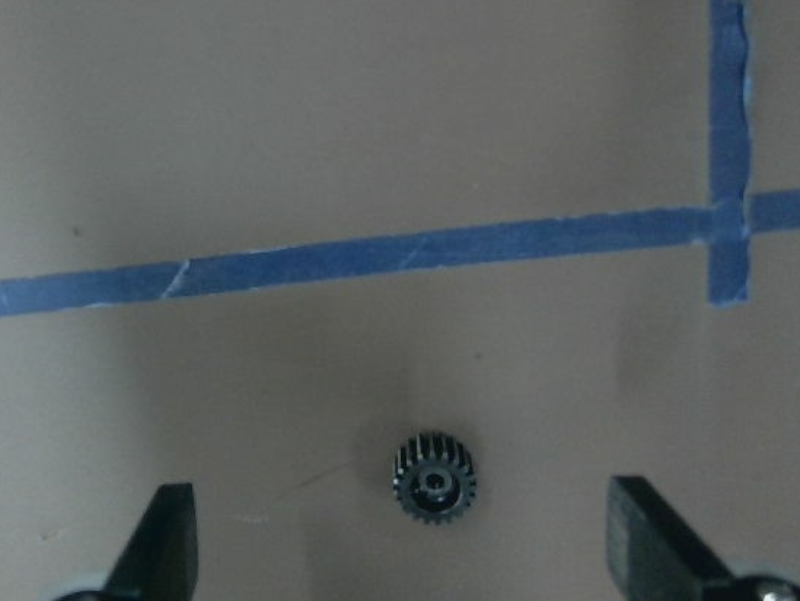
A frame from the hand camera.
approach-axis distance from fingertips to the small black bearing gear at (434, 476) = 1 inch
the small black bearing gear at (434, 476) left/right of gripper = right
